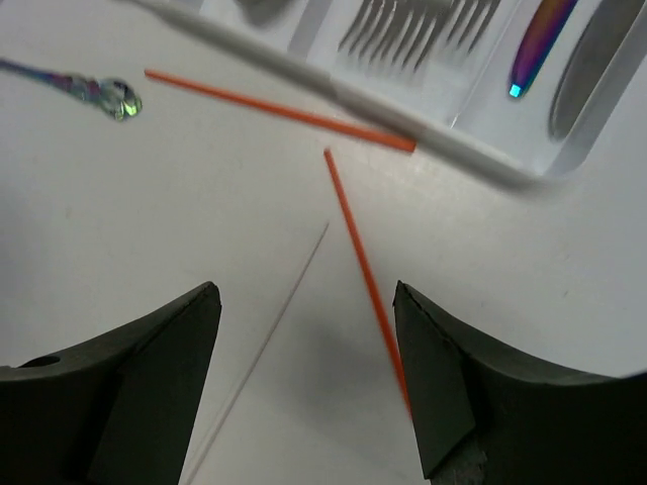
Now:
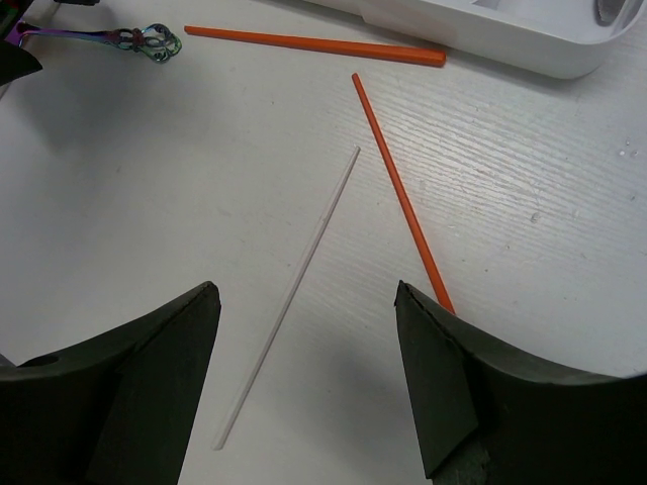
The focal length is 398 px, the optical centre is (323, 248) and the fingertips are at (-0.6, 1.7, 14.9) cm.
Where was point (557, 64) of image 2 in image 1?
[514, 176]
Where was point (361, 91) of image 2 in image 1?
[332, 169]
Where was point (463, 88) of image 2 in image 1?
[429, 178]
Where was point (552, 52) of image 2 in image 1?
[511, 170]
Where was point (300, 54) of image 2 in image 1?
[270, 118]
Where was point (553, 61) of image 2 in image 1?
[511, 174]
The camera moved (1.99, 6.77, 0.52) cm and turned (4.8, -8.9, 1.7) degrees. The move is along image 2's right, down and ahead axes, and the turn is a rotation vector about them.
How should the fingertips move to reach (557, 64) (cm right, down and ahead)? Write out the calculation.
Same point in image 1: (514, 176)
Lens distortion: small
Without the rotation = (514, 176) rotated by (-4.8, 8.9, -1.7) degrees = (592, 198)
Parallax in y = 198 - 64 = 134 px
Pixels from centre = 198 - 248 = -50 px
Depth = (focal length × move down - pixels from centre × move ahead) / parallax = (398 × 6.77 - (-50) × 0.52) / 134 = (2694.46 - (-26)) / 134 = 2720.46 / 134 = 20.3 cm
Right of the camera ≈ 12.1 cm
Down from the camera ≈ -9.6 cm
From the fingertips = (right, down, depth) - fingertips = (12.1, -9.6, 20.3) - (-0.6, 1.7, 14.9) = (12.7, -11.3, 5.4) cm
Between the fingers? no
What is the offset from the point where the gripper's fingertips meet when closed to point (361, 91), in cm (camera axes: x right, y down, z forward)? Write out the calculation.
Same point in image 1: (332, 169)
Lens distortion: small
Without the rotation = (332, 169) rotated by (-4.8, 8.9, -1.7) degrees = (392, 201)
Parallax in y = 201 - 91 = 110 px
Pixels from centre = 201 - 248 = -47 px
Depth = (focal length × move down - pixels from centre × move ahead) / parallax = (398 × 6.77 - (-47) × 0.52) / 110 = (2694.46 - (-24.44)) / 110 = 2718.9 / 110 = 24.7 cm
Right of the camera = (x - centre x) × depth / focal length = (361 - 323) × 24.7 / 398 = 2.4 cm
Down from the camera = (y - centre y) × depth / focal length = (91 - 248) × 24.7 / 398 = -9.7 cm
From the fingertips = (right, down, depth) - fingertips = (2.4, -9.7, 24.7) - (-0.6, 1.7, 14.9) = (3.0, -11.4, 9.8) cm
Between the fingers? no
